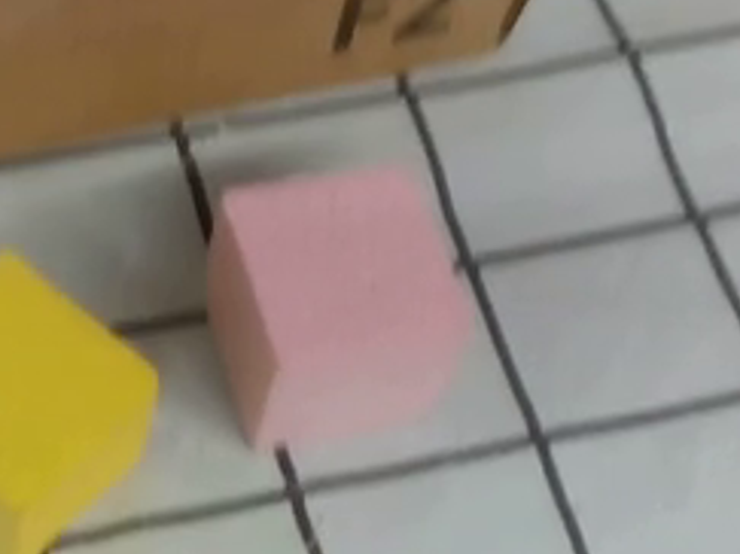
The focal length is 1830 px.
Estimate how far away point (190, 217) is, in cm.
35.8
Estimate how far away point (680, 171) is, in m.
0.373
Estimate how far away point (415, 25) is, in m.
0.357
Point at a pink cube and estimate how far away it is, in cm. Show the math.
Location: (345, 321)
Opposite edges: (320, 174), (360, 433)
Apparent span = sqrt((360 - 320)^2 + (433 - 174)^2) = 262 px
True span ≈ 4.7 cm
Depth = focal length * true span / apparent span = 1830 * 4.7 / 262 = 32.8 cm
